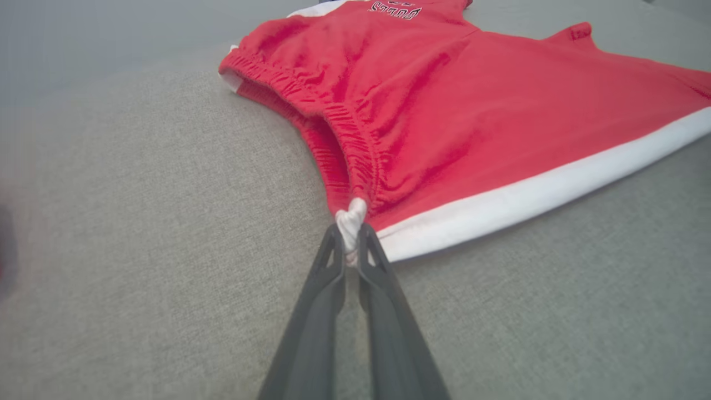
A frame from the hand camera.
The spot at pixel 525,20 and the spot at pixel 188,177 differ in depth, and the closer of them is the spot at pixel 188,177.
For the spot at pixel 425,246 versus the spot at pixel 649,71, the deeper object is the spot at pixel 649,71.
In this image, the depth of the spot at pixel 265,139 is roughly 7.3 inches.
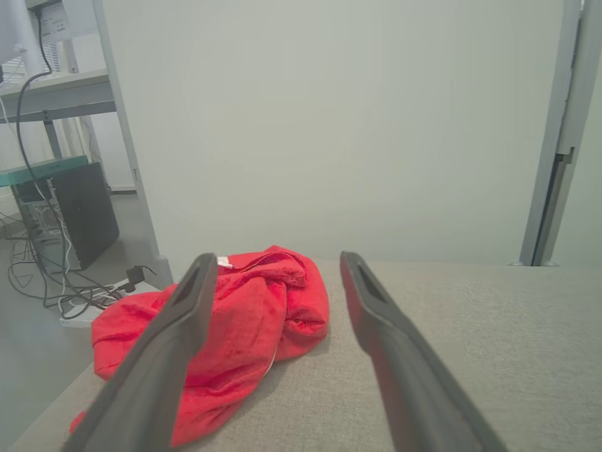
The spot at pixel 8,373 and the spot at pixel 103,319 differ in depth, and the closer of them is the spot at pixel 103,319.
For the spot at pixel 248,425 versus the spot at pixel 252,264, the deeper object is the spot at pixel 252,264.
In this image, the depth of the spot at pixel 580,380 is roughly 9.9 inches.
